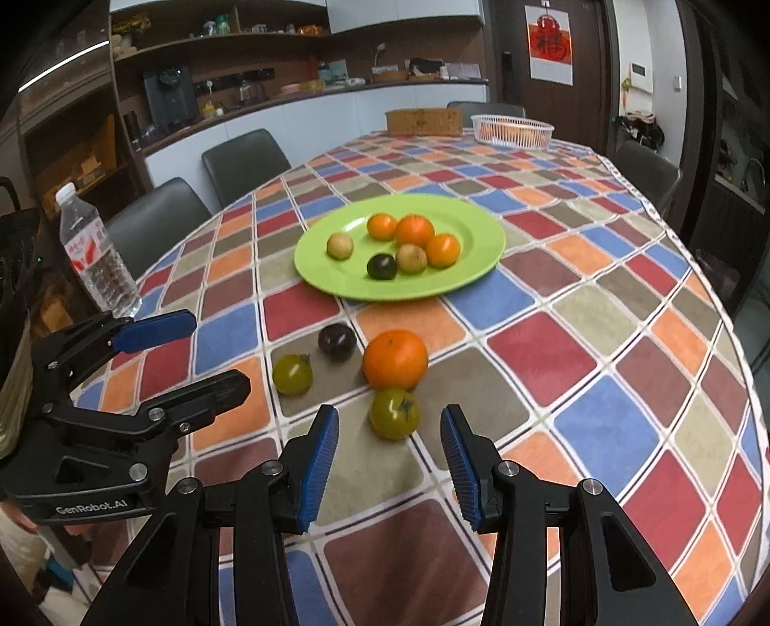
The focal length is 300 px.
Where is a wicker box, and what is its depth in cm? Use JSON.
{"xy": [445, 123], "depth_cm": 77.3}
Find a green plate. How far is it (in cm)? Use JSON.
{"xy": [480, 233], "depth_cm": 28.7}
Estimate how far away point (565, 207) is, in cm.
36.2
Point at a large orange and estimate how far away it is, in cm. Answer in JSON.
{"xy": [415, 229], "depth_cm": 27.0}
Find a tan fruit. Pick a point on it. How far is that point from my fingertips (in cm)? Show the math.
Where the fingertips would meet: pixel (392, 413), depth ≈ 12.9 cm
Tan fruit: pixel (410, 257), depth ≈ 24.8 cm
Forward = object depth - fingertip depth = 24.8 - 12.9 = 11.9 cm
Right of the fingertips ≈ 1.7 cm
Down from the fingertips ≈ -10.0 cm
Distance = √(forward² + right² + down²) = √(11.9² + 1.7² + (-10.0)²) = 15.6 cm
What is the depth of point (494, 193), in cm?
40.3
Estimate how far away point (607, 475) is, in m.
0.125
